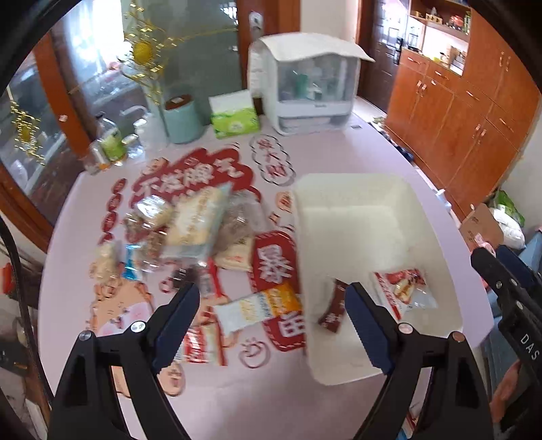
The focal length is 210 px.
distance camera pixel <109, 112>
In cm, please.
45.6 cm
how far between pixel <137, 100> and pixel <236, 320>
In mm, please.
695 mm
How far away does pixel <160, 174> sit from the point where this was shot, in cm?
48.7 cm
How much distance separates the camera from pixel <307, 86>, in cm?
44.2 cm
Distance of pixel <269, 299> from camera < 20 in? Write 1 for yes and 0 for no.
1
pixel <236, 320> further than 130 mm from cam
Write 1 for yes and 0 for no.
1
